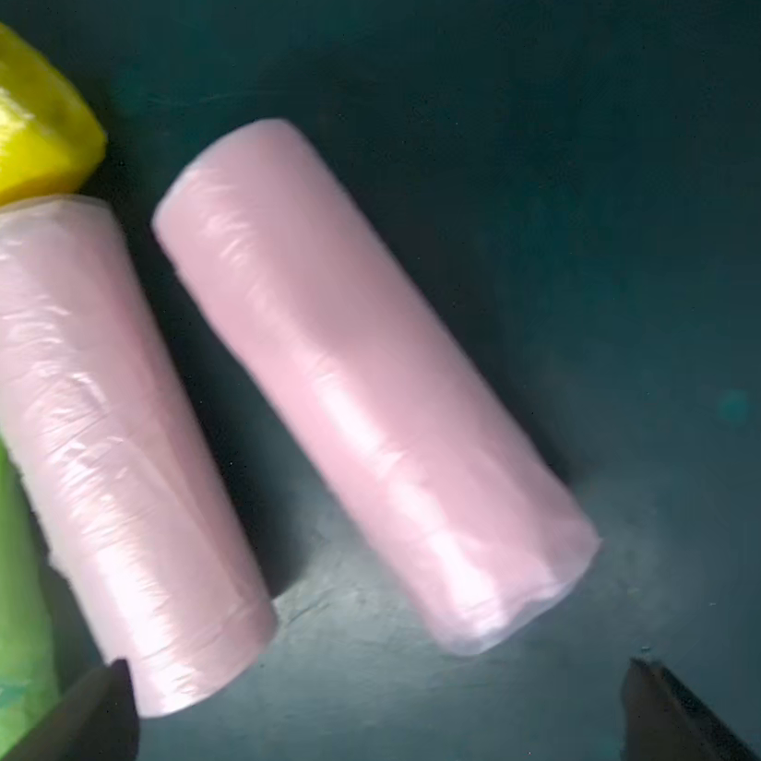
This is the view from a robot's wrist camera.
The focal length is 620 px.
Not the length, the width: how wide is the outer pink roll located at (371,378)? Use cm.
4.9 cm.
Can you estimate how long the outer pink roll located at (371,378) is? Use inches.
5.3 in.
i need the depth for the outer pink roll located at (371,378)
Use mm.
154 mm.
